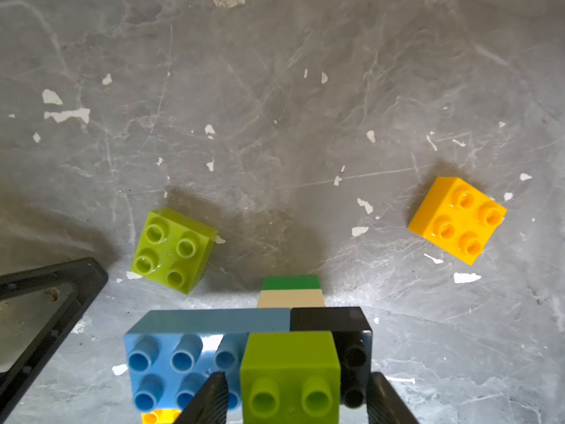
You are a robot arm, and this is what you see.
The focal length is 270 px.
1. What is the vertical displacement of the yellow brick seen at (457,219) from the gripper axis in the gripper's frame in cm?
3.3 cm up
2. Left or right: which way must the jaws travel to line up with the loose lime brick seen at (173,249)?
Left
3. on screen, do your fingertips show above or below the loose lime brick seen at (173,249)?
Below
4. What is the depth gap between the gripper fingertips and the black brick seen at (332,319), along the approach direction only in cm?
2.1 cm
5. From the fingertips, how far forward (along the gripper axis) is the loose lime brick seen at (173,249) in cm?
5.5 cm
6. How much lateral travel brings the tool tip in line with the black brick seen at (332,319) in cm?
1.5 cm to the right
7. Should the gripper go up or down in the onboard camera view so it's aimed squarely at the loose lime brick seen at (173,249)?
Up
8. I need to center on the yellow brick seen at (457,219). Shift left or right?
Right
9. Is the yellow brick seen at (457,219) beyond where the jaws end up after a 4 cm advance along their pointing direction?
Yes
